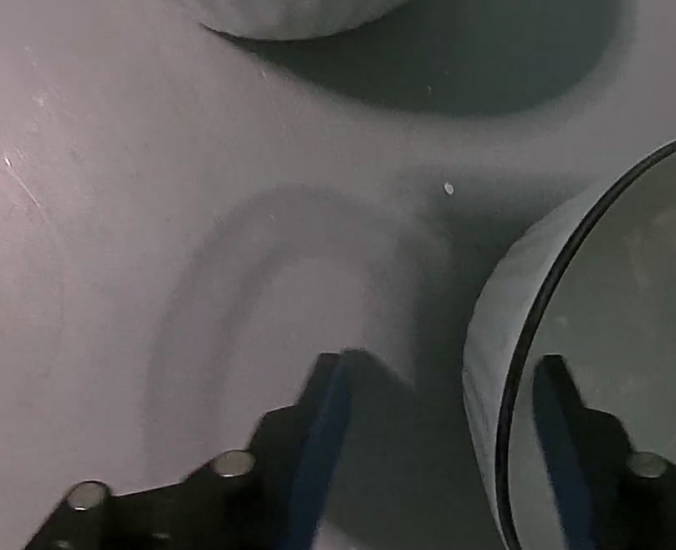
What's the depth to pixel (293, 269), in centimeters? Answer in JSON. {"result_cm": 12.8}
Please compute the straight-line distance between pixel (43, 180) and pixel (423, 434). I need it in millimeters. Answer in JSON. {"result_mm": 122}
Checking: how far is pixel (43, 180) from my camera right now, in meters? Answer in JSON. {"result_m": 0.120}
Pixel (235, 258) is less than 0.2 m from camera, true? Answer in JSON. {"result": true}
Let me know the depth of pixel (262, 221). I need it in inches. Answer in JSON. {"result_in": 5.0}
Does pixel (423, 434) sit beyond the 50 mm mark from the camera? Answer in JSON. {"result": true}
